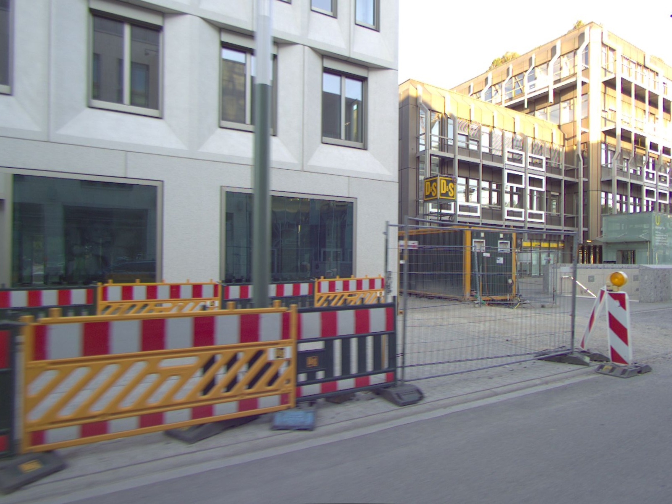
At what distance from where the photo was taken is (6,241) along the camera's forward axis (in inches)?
289

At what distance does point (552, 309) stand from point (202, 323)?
35.0 feet

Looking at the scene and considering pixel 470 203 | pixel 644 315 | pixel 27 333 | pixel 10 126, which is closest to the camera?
pixel 27 333

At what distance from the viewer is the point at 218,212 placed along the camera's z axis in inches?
367

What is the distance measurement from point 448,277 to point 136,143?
11.1 m

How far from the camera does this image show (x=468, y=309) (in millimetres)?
12205

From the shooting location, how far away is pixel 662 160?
4038 centimetres

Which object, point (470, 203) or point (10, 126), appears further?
point (470, 203)

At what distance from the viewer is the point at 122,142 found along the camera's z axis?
8.51 m

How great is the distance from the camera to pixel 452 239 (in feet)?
49.6

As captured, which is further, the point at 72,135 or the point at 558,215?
the point at 558,215

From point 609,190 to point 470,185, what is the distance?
11759 millimetres

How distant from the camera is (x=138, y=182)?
28.0ft

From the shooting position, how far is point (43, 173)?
793 cm

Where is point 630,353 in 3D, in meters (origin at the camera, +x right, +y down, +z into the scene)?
(5.04, 1.66, 6.86)

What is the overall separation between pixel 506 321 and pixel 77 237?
9.70 metres

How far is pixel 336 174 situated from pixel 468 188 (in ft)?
80.1

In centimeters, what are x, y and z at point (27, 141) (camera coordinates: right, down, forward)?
(-564, -195, 783)

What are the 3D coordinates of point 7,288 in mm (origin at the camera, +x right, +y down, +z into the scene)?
(-5244, 568, 6833)

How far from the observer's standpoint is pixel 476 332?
28.2 ft

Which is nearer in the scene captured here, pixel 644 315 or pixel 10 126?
pixel 10 126

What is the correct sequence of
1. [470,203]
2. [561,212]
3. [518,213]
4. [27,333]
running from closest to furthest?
[27,333]
[470,203]
[518,213]
[561,212]

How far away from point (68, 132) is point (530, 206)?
34152mm
